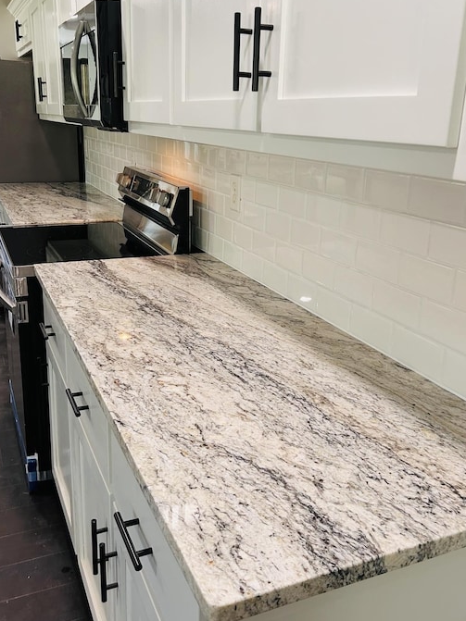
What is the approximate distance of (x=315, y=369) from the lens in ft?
4.12

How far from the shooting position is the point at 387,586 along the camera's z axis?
2.63 ft

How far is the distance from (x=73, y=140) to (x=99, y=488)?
3.42m

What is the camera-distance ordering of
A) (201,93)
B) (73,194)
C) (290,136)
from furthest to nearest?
1. (73,194)
2. (201,93)
3. (290,136)

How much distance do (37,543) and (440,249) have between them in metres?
1.67

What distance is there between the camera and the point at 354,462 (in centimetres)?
92

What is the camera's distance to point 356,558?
0.72 m

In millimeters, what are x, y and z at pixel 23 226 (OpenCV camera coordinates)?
(-969, -391, 2654)

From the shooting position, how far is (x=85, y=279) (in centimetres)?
187

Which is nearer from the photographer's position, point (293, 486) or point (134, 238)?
point (293, 486)

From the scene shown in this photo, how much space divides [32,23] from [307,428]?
3.52 metres

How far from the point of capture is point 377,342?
1362mm

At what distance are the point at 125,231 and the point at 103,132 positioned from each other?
1285 millimetres

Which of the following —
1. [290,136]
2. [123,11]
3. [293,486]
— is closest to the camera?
[293,486]

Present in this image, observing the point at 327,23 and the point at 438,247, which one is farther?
the point at 438,247

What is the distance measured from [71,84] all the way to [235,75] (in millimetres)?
1583

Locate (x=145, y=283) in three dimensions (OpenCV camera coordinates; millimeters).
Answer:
(-277, -86, 1842)

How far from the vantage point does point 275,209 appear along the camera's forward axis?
5.65 feet

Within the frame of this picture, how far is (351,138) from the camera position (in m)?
0.87

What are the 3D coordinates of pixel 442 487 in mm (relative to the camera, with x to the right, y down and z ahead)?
(306, 258, 871)

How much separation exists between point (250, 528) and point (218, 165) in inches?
60.1

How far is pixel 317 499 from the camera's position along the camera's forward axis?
32.7 inches

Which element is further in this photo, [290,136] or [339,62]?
[290,136]
